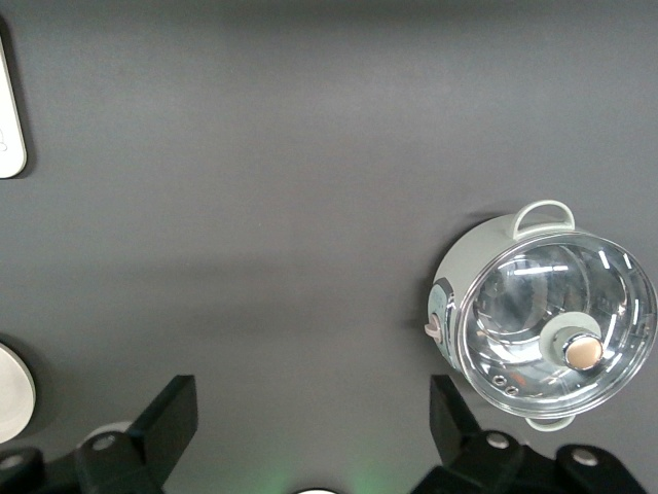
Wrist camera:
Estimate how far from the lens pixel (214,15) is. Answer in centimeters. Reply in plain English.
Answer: Around 50.1 cm.
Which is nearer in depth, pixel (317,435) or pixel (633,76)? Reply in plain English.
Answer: I'd say pixel (633,76).
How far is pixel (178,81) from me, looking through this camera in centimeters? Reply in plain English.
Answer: 52.1 cm.
